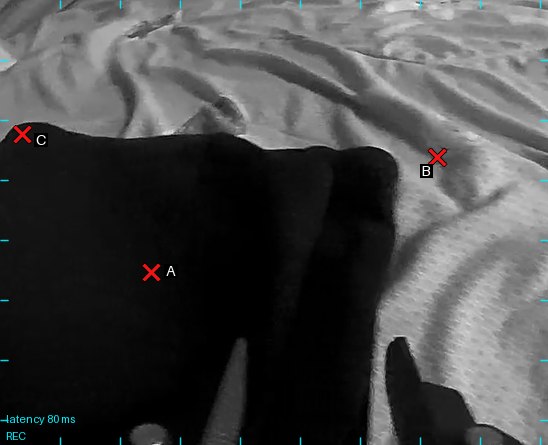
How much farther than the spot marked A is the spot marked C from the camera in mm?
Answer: 80 millimeters
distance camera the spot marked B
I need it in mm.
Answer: 209 millimeters
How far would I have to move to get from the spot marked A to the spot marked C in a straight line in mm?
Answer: 147 millimeters
